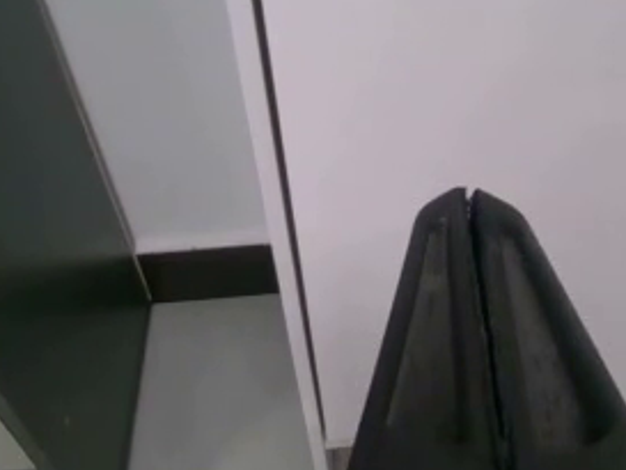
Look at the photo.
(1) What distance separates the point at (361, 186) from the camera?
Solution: Approx. 0.373 m.
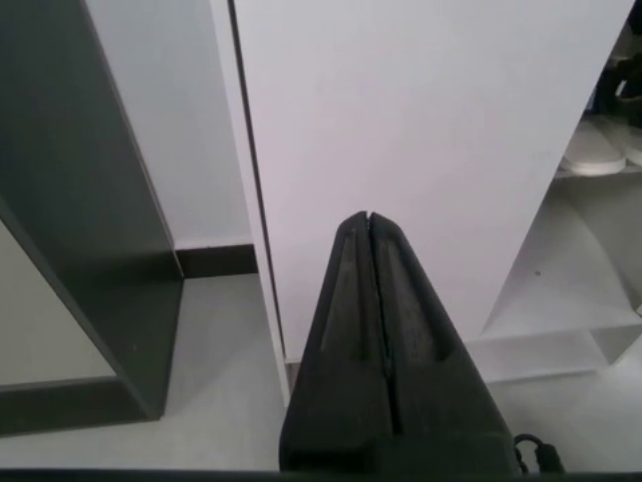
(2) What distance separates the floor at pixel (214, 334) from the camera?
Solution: Approx. 0.743 m.
